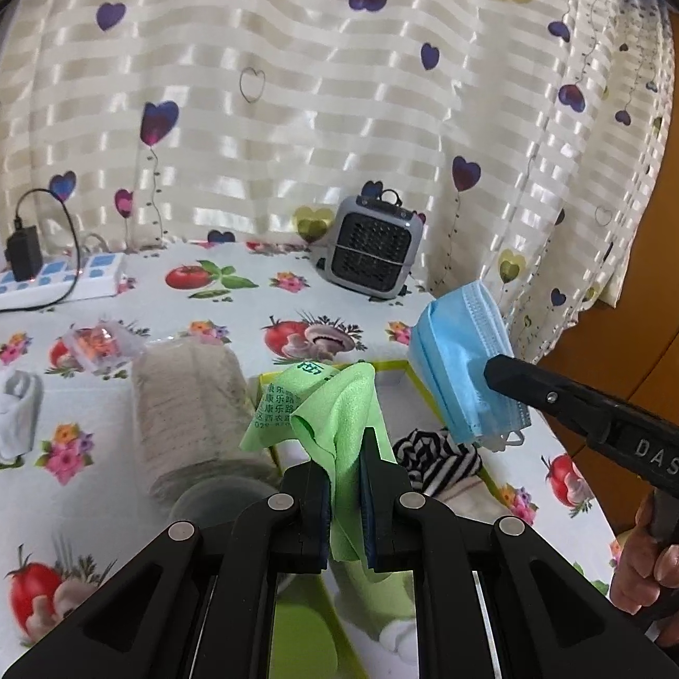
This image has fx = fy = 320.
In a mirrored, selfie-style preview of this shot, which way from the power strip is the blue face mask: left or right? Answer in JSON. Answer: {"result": "left"}
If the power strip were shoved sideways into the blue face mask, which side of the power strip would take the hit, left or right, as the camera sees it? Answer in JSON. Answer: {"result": "right"}
